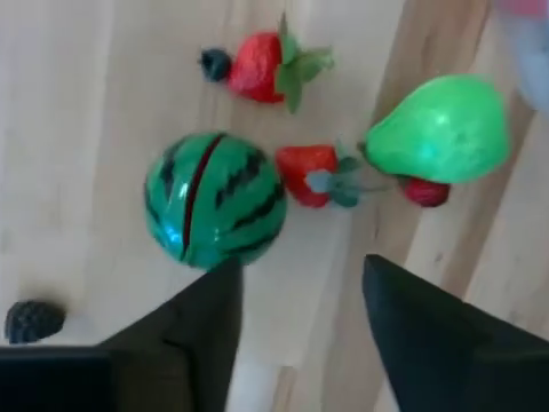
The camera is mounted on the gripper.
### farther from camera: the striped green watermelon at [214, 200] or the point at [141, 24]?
The point at [141, 24]

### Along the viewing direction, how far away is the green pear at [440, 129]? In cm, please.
16 cm

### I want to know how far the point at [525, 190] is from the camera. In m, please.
0.21 m

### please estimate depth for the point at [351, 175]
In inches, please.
7 in

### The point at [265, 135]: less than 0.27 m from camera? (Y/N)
Y

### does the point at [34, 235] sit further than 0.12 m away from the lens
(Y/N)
Y

